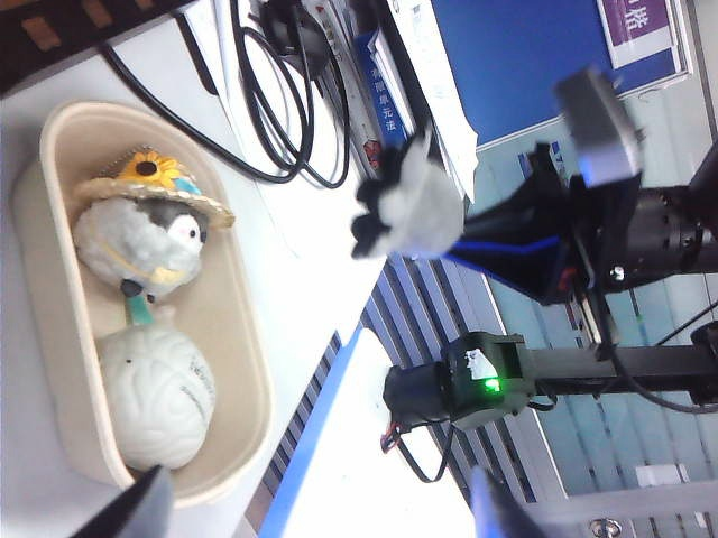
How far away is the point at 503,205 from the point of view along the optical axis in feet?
1.106

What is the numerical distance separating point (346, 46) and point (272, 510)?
0.518m

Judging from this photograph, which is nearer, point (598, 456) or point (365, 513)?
point (365, 513)

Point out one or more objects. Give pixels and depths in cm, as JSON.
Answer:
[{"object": "hatted plush toy", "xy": [140, 230], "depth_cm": 23.1}, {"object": "white brain-shaped ball", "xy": [155, 395], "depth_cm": 21.8}]

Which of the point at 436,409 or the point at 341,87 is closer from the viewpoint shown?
the point at 436,409

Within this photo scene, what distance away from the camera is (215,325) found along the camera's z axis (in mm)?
297

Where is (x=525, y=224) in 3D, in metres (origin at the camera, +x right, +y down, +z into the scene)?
(0.100, -0.029, 0.325)

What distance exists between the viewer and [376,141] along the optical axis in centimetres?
66.9

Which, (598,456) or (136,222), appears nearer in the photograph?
(136,222)

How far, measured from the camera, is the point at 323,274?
0.500 metres

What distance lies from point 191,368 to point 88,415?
0.159 feet

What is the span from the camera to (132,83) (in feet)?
1.062

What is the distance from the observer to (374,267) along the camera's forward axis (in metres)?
0.632

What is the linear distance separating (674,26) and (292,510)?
31.31 inches

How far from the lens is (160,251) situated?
0.237 m

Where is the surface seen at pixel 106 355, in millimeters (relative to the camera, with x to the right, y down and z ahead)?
(-112, 36, 218)

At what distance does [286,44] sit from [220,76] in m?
0.131

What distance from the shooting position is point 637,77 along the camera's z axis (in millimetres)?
771
